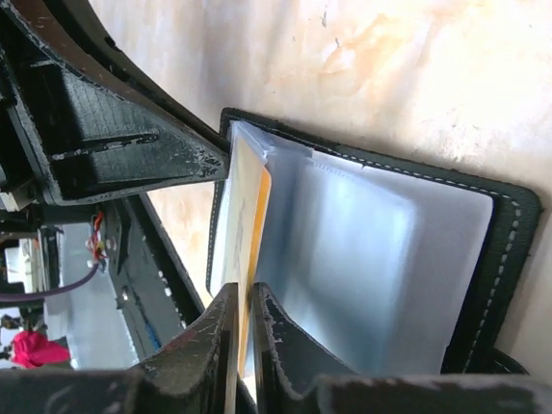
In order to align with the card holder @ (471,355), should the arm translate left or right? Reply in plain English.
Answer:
Easy: right.
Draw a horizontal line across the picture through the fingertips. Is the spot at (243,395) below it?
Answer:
Yes.
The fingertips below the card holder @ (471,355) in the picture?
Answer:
No.
